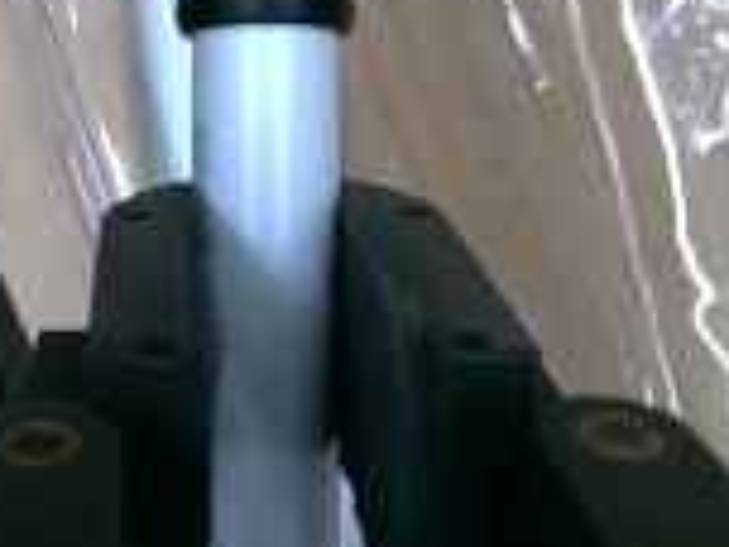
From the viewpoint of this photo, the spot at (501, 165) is 0.203 m away.
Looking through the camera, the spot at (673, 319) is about 0.210 m away.
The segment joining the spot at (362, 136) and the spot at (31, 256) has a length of 0.070 m.
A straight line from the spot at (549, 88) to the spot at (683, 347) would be 0.055 m long.
